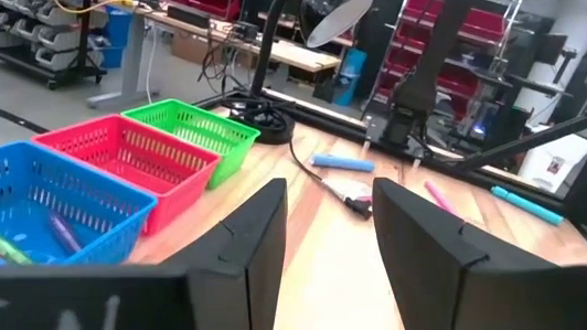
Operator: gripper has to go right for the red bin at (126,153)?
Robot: No
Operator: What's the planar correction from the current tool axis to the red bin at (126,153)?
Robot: 8.9 inches left, 4.6 inches down
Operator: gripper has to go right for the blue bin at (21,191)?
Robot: No
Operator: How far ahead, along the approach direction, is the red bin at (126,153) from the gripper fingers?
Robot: 12.1 inches
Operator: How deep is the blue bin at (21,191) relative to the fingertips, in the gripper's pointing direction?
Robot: 7.8 inches
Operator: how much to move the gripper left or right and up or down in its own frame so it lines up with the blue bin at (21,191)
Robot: 10.8 inches left, 4.3 inches down
